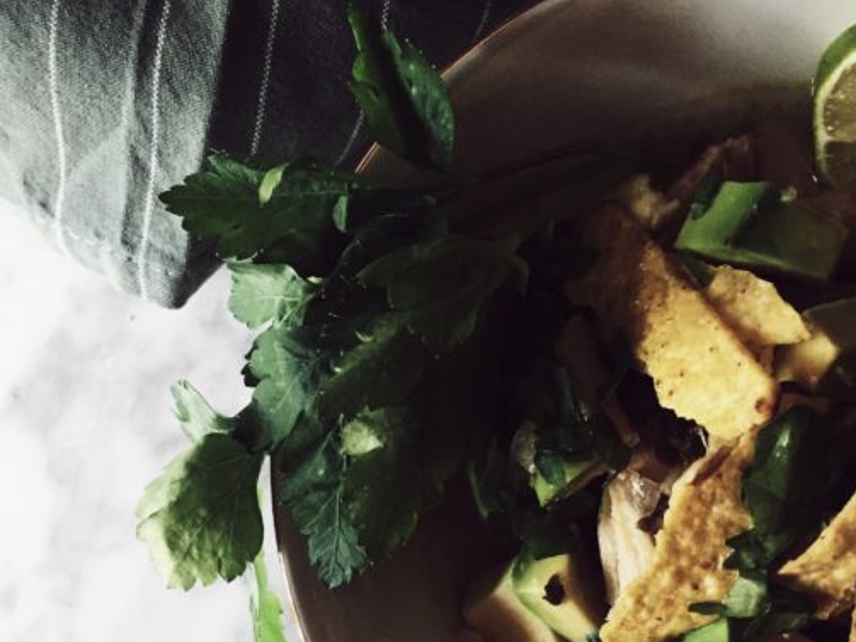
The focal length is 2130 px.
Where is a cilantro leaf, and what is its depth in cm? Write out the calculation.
Location: (261, 206)
Edge pixels: (160, 200), (334, 208)
Span in pixels = √((334 - 160)² + (208 - 200)²) = 174 px
Physical span ≈ 2.9 cm
Depth = focal length · physical span / span in pixels = 2130 · 2.9 / 174 = 35.5 cm
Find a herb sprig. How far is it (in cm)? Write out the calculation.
Location: (353, 338)
Edge pixels: (256, 639), (445, 87)
Span in pixels = √((445 - 256)² + (639 - 87)²) = 583 px
Physical span ≈ 9.9 cm
Depth = focal length · physical span / span in pixels = 2130 · 9.9 / 583 = 36.2 cm
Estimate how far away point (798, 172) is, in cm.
38.8
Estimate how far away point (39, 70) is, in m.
0.426
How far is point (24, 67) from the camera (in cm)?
42.5
